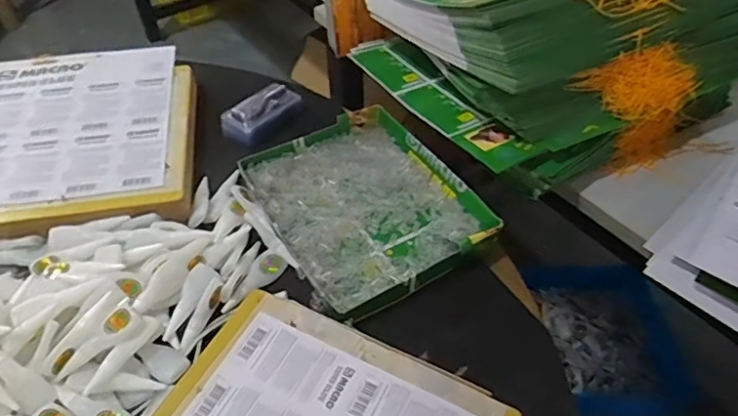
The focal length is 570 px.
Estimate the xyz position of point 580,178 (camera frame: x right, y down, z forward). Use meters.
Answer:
(0.256, -0.036, 0.690)

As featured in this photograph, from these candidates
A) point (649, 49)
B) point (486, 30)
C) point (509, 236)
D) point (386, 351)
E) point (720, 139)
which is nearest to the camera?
point (386, 351)

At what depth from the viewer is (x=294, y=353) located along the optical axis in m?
0.512

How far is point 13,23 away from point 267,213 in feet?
7.927

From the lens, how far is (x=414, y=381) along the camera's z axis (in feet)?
1.625

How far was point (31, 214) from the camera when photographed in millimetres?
633

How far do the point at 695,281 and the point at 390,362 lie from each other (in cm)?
29.4

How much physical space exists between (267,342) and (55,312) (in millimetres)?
201

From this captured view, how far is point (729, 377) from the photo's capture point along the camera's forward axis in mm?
1255

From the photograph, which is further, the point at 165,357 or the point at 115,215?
the point at 115,215

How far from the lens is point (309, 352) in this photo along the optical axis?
51.4cm

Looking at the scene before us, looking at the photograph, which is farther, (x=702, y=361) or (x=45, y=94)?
(x=702, y=361)

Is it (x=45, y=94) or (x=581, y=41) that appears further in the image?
(x=45, y=94)

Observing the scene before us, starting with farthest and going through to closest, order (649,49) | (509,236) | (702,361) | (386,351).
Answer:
(509,236)
(702,361)
(649,49)
(386,351)

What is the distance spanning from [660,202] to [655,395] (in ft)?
2.457

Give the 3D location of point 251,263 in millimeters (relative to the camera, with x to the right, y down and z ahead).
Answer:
(-126, 59, 612)

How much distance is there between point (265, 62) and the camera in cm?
242.7

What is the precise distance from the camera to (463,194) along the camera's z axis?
670 millimetres

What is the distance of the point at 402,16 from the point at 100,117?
41.5 cm

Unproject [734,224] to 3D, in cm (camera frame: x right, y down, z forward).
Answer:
(34.5, 1.5, 53.7)

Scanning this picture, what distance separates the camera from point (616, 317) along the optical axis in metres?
1.402

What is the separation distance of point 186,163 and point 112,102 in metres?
0.166

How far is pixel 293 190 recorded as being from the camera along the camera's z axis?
0.694 metres
